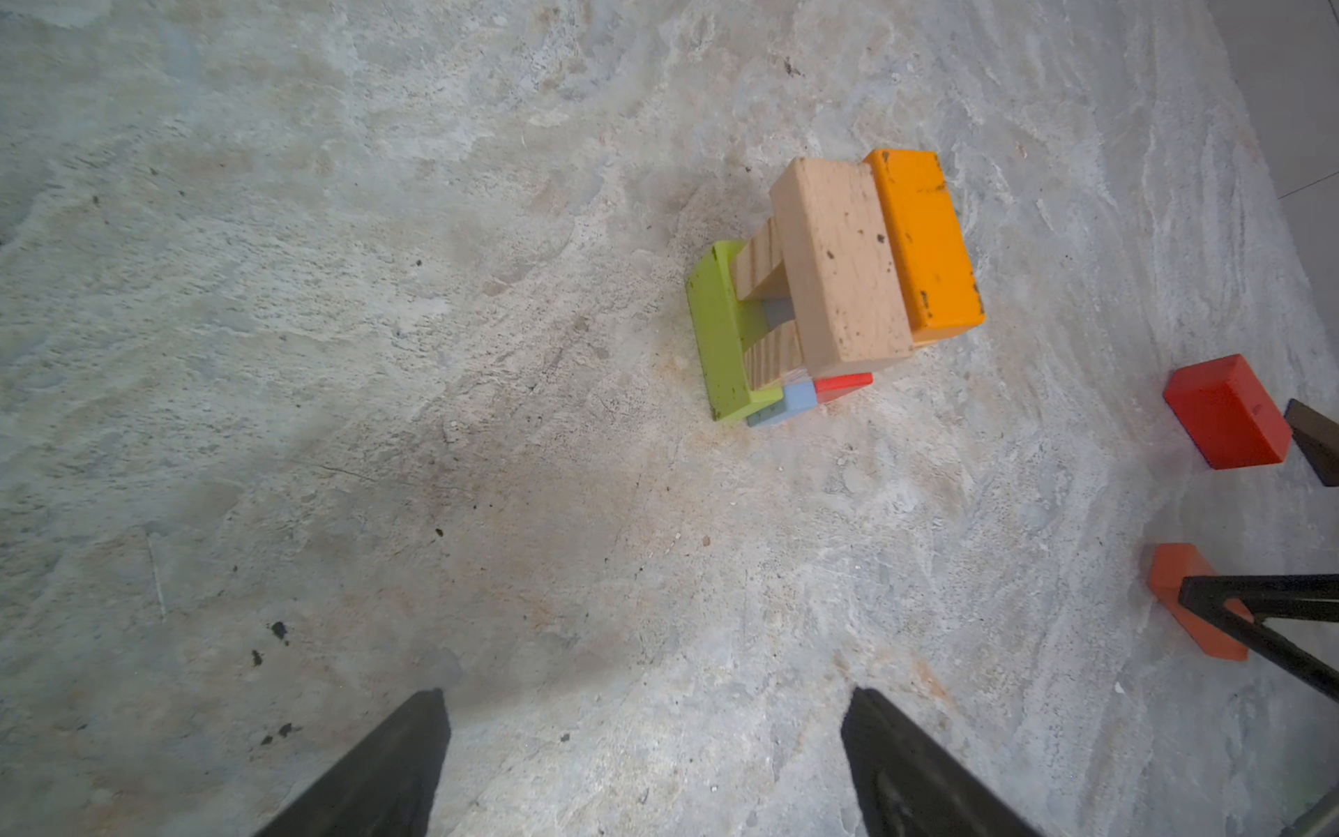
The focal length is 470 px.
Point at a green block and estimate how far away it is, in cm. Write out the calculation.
Location: (727, 321)
Edge pixels: (712, 247), (750, 414)
Size in pixels = sqrt((750 - 712)^2 + (414 - 247)^2) = 171 px
True size: about 6.2 cm
Distance = focal length * true size / size in pixels = 470 * 6.2 / 171 = 17.0 cm
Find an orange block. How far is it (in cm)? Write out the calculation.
Location: (946, 309)
Edge pixels: (902, 150), (951, 336)
Size in pixels = sqrt((951 - 902)^2 + (336 - 150)^2) = 192 px
True size: about 6.0 cm
Distance = focal length * true size / size in pixels = 470 * 6.0 / 192 = 14.7 cm
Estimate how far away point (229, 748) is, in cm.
13.2
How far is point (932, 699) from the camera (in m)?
0.21
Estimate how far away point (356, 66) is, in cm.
17.7
